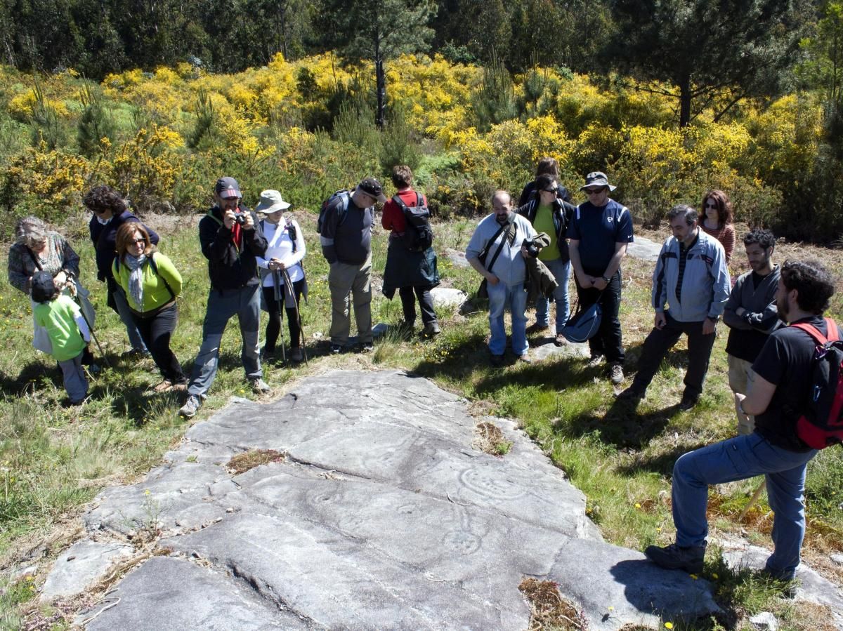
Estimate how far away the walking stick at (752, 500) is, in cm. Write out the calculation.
Edges: (766, 481), (738, 519)
Real size ≈ 30.2 cm
Size in pixels = √((766 − 738)² + (519 − 481)²) = 47 px
Focal length ≈ 650 px
Distance from the camera = focal length × real size ÷ size in pixels = 650 × 30.2 ÷ 47 = 417.7 cm
